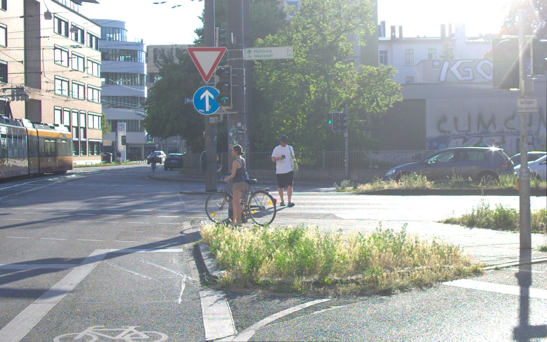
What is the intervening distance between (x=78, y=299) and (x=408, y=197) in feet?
60.5

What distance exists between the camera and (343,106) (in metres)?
47.0

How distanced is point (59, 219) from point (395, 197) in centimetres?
1027

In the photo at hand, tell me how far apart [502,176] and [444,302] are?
2193 cm

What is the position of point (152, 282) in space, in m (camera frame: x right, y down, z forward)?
(-1.31, 1.26, 10.76)

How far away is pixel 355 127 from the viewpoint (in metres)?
46.5

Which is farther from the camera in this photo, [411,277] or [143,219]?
[143,219]

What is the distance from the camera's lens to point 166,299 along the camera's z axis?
9506 mm

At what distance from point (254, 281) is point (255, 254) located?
463 millimetres

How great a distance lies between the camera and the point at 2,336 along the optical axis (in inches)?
299

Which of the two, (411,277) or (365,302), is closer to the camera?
(365,302)

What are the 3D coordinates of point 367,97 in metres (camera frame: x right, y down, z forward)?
(4.69, -3.42, 47.84)

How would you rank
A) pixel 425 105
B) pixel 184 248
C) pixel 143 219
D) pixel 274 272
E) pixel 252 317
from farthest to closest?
1. pixel 425 105
2. pixel 143 219
3. pixel 184 248
4. pixel 274 272
5. pixel 252 317

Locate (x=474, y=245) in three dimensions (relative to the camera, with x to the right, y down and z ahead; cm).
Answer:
(306, 116, 1473)

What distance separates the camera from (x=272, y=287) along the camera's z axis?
1021 cm

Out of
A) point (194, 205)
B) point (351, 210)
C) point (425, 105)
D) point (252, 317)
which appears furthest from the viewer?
point (425, 105)

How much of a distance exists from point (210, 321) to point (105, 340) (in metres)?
1.10

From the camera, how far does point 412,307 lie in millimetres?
9140

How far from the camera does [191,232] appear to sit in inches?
702

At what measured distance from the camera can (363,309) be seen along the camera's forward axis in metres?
8.93

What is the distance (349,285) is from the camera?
10236 mm

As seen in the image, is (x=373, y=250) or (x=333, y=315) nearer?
(x=333, y=315)

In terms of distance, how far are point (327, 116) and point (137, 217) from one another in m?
25.5
